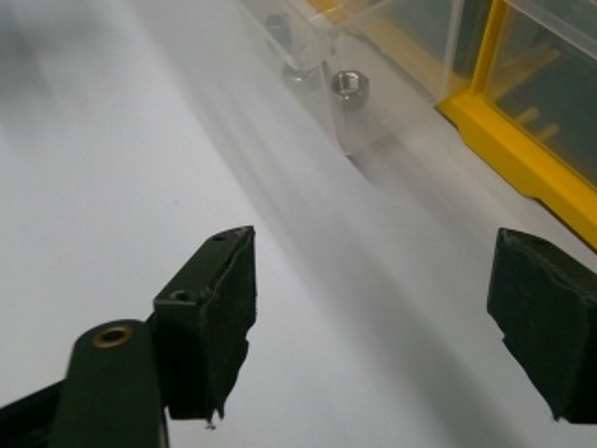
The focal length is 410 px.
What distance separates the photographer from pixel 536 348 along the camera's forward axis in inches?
3.09

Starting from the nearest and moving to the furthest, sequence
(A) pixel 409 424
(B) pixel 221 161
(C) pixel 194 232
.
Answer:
1. (A) pixel 409 424
2. (C) pixel 194 232
3. (B) pixel 221 161

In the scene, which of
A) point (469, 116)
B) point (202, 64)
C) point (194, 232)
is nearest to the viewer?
point (469, 116)

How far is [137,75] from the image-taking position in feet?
1.049

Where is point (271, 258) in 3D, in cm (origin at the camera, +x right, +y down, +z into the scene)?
(-1.4, 1.9, 22.6)

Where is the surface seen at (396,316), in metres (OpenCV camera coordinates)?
(0.049, 0.046, 0.197)

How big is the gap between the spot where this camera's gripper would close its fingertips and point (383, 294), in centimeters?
10.0

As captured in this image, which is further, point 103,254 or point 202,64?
point 202,64

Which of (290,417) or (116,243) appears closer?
(290,417)

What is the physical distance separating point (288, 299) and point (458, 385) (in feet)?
0.300

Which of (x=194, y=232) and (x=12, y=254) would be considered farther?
(x=12, y=254)

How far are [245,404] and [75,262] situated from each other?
0.137 metres

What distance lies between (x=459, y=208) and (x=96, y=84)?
0.284 meters

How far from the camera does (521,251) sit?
84 mm

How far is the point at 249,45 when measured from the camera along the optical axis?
310 millimetres

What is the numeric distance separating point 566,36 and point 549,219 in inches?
3.66

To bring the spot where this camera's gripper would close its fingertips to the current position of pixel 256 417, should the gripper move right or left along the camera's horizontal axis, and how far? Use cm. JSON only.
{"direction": "left", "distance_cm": 3.8}

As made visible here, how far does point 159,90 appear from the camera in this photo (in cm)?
30.7

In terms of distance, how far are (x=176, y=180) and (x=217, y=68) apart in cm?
9.8

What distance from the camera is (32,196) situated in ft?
0.931

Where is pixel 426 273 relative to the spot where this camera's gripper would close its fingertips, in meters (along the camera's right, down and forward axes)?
(0.047, 0.019, 0.092)

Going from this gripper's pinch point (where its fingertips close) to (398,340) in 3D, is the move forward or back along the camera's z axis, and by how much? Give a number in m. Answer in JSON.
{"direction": "forward", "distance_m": 0.081}

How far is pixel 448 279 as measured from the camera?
199 mm

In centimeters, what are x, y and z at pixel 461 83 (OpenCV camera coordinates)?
(9.1, -7.8, 21.8)

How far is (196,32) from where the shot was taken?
330 millimetres

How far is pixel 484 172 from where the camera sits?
0.728ft

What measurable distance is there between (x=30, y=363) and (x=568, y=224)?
0.294m
